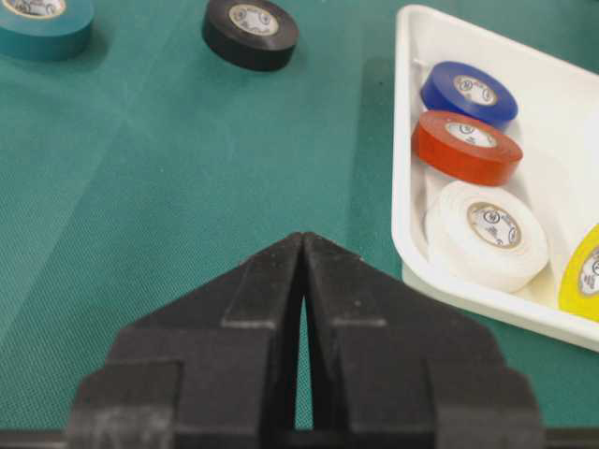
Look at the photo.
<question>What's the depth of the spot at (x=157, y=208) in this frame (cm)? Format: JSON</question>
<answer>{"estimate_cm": 32.5}</answer>
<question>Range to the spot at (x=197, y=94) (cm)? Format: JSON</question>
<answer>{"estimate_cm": 39.6}</answer>
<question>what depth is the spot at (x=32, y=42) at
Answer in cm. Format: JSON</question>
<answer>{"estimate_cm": 36.4}</answer>
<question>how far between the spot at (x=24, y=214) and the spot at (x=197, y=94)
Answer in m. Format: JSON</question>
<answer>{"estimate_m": 0.143}</answer>
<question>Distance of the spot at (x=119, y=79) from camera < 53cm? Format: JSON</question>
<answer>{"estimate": true}</answer>
